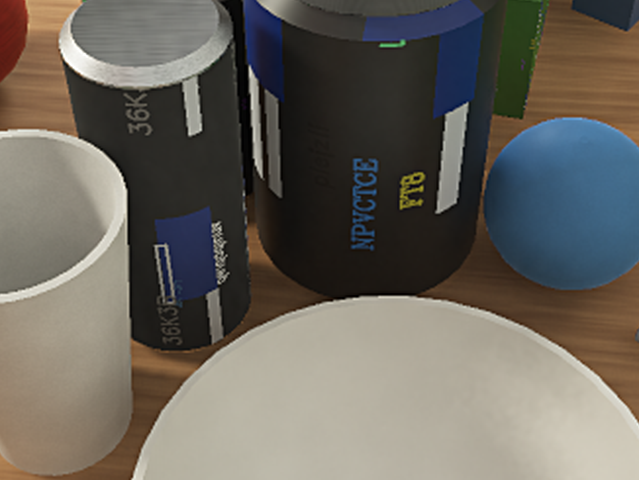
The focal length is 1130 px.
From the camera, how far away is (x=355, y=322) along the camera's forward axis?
14.90 inches

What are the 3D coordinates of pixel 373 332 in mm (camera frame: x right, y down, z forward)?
(18, 31, 381)

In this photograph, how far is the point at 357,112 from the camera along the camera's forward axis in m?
0.361

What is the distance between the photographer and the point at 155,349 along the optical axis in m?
0.416

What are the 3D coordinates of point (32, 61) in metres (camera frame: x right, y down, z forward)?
(-0.139, -0.086, 0.541)

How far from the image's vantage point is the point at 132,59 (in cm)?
32.6

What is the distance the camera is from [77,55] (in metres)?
0.329

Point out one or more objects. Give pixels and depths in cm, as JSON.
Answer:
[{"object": "ball", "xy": [571, 204], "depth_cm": 39.5}, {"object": "jar", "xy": [373, 65], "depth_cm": 34.6}]

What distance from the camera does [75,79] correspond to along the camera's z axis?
0.332m

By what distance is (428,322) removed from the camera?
0.378 meters

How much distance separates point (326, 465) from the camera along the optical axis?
38.1 centimetres
